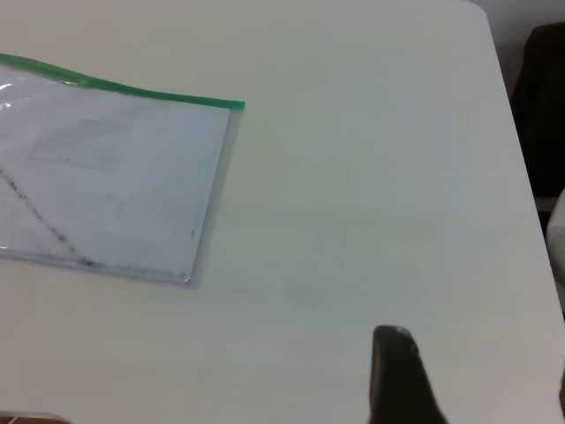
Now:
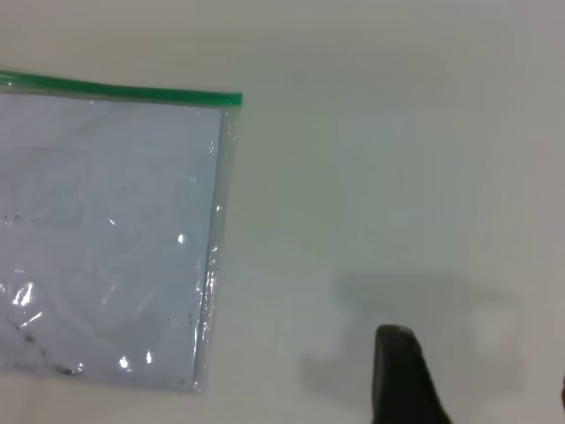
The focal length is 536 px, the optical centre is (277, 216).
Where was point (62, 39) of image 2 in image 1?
[122, 62]
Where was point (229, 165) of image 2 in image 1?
[232, 142]
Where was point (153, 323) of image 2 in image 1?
[163, 235]
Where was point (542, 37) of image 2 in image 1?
[448, 92]
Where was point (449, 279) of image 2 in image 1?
[388, 223]
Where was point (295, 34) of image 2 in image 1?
[284, 75]
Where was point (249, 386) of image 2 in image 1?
[234, 283]
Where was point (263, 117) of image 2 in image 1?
[259, 118]
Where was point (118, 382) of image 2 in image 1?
[129, 274]
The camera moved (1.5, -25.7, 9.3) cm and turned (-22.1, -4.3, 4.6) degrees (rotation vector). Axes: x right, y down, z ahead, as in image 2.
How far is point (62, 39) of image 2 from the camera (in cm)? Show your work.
In image 1: (122, 62)
Lens distortion: small
Corrected for the turn = (122, 62) rotated by (22.1, 4.3, -4.6) degrees = (114, -182)
Shift in y = -182 - 39 = -221 px
Pixels from centre = -182 - 216 = -398 px
Depth = (focal length · move down - pixels from centre · move ahead) / shift = (536 · (-25.7) - (-398) · 9.3) / (-221) = (-13775.2 - (-3701.4)) / (-221) = -10073.8 / (-221) = 45.6 cm
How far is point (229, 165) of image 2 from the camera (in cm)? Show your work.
In image 1: (232, 142)
Lens distortion: small
Corrected for the turn = (232, 142) rotated by (22.1, 4.3, -4.6) degrees = (254, -89)
Shift in y = -89 - 165 = -254 px
Pixels from centre = -89 - 216 = -305 px
Depth = (focal length · move down - pixels from centre · move ahead) / shift = (536 · (-25.7) - (-305) · 9.3) / (-254) = (-13775.2 - (-2836.5)) / (-254) = -10938.7 / (-254) = 43.1 cm
